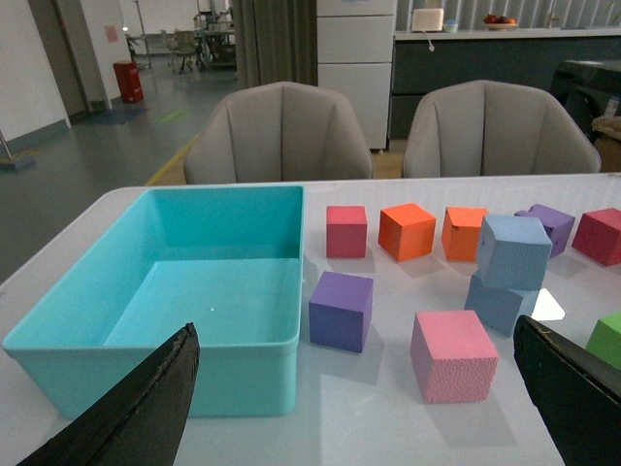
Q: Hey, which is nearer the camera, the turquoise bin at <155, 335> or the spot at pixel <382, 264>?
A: The turquoise bin at <155, 335>.
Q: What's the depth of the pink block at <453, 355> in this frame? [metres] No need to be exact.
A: Around 0.33 m.
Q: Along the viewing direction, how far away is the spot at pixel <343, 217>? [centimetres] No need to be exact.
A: Around 57 cm.
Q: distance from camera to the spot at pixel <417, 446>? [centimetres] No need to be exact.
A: Around 33 cm.
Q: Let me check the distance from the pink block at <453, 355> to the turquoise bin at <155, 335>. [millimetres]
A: Around 326 mm.
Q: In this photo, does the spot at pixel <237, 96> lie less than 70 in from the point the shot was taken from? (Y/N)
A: Y.
